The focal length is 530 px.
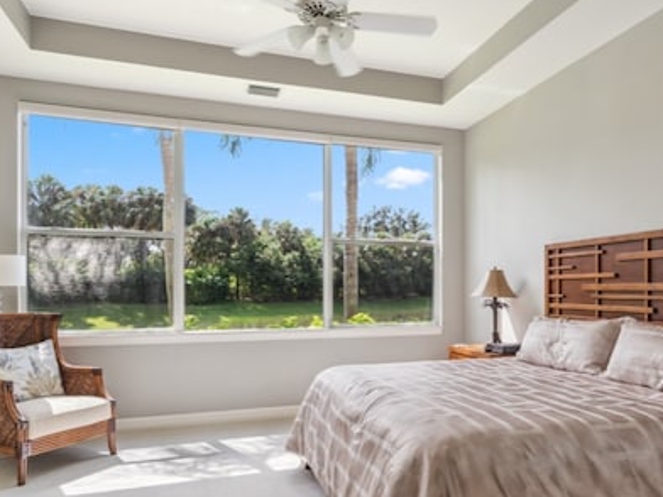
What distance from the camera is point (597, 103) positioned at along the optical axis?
3.87 meters

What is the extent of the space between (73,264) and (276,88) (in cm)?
231

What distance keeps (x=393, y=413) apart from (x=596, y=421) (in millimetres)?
814

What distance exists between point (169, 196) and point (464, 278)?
3070mm

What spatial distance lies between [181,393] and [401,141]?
3288 mm

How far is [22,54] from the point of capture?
13.8 ft

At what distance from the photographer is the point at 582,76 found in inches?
159

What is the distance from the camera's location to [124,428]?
4.59m

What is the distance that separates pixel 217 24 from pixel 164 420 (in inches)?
129

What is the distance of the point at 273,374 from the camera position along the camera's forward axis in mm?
5052

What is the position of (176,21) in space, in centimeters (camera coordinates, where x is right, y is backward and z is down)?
(-112, -414, -166)

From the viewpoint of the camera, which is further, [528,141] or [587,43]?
[528,141]

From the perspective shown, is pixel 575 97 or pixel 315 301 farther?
pixel 315 301

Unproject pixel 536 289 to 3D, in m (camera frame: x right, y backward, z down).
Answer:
(1.78, -4.49, 0.36)

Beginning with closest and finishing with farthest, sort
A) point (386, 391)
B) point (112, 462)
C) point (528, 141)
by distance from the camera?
point (386, 391) → point (112, 462) → point (528, 141)

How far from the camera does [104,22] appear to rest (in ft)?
13.8

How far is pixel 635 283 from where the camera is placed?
3.44 metres

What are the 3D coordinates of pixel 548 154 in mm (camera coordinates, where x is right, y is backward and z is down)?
(1815, -4399, -772)

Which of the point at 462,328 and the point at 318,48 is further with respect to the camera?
the point at 462,328

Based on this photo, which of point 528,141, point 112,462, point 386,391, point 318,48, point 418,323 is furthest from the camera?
point 418,323

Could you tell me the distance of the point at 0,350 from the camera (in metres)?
3.88

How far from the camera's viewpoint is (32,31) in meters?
4.11

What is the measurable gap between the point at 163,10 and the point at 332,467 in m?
3.32
